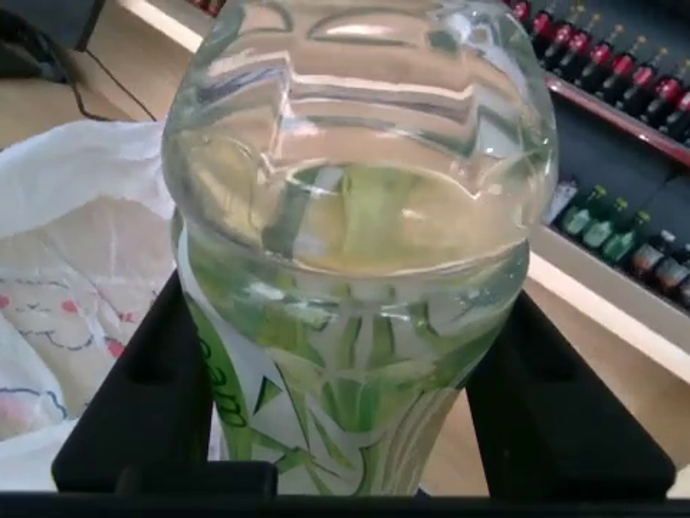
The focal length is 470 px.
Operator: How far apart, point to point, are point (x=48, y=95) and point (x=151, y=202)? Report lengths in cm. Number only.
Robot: 30.5
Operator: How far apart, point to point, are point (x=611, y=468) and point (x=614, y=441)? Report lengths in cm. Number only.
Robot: 0.5
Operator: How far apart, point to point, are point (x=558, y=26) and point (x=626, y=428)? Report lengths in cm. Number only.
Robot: 201.0
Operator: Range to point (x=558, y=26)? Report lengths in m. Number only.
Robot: 1.748
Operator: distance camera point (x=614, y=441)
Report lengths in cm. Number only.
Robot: 7.2
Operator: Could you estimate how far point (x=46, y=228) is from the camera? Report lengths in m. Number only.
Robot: 0.368
